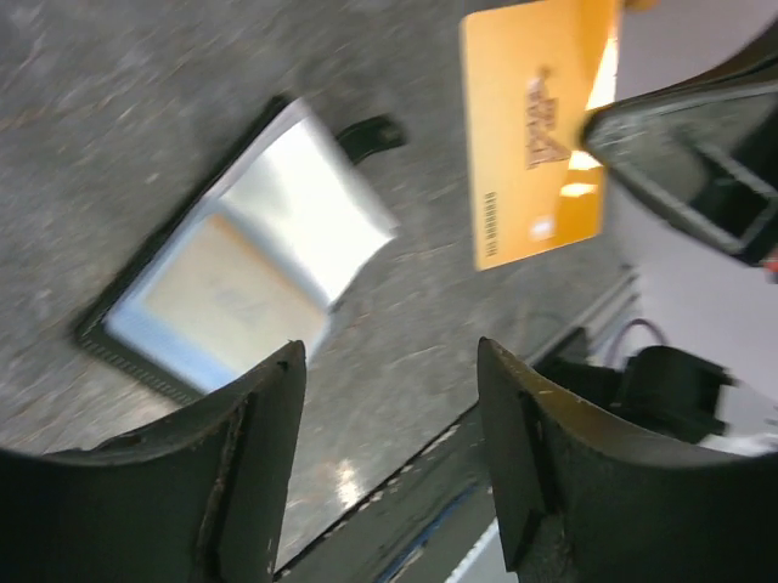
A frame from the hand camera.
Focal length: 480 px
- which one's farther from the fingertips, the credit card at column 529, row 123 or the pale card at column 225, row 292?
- The pale card.
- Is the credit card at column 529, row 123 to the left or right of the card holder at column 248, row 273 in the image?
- Right.
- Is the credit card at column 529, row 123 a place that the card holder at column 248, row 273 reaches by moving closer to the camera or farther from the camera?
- Closer.
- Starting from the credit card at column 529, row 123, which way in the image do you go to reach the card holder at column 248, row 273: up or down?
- Down.
